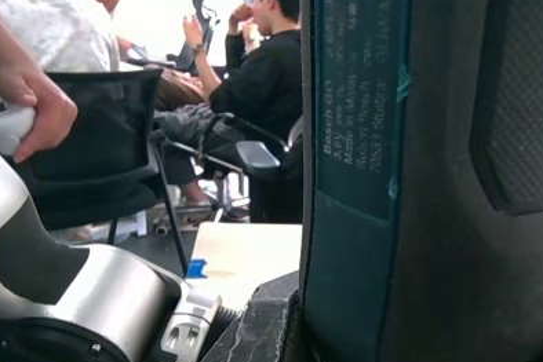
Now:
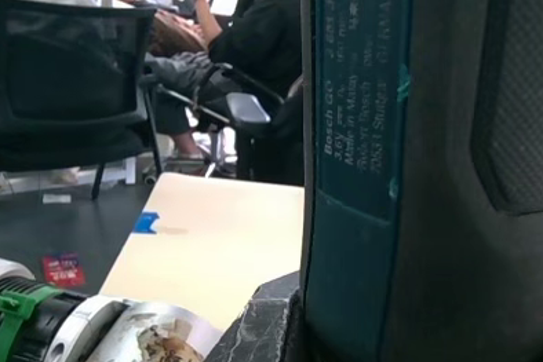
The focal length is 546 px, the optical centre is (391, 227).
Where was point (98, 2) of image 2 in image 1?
[108, 66]
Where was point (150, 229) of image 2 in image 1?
[202, 274]
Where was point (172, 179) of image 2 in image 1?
[210, 228]
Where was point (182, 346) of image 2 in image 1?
out of view
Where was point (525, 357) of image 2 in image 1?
on the gripper
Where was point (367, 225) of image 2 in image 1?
on the gripper
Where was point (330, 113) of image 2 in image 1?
on the gripper
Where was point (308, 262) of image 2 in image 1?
on the gripper
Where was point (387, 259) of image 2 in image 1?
on the gripper
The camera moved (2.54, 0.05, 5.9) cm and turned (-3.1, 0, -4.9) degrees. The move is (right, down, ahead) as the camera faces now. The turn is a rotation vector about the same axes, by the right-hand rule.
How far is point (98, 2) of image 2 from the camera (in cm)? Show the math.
Same point in image 1: (108, 66)
Lens distortion: too large to triangulate
Depth by eye ~ 138.9 cm
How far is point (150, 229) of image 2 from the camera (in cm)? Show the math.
Same point in image 1: (202, 274)
Lens distortion: small
Corrected for the turn = (202, 274) rotated by (3.1, 0, 4.9) degrees = (200, 228)
Disparity in x = 200 - 150 = 50 px
Pixels from centre = 200 - 391 = -191 px
Depth = (focal length * move right - pixels from centre * move ahead) / disparity = (546 * 2.54 - (-191) * 5.9) / 50 = (1386.84 - (-1126.9)) / 50 = 2513.74 / 50 = 50.3 cm
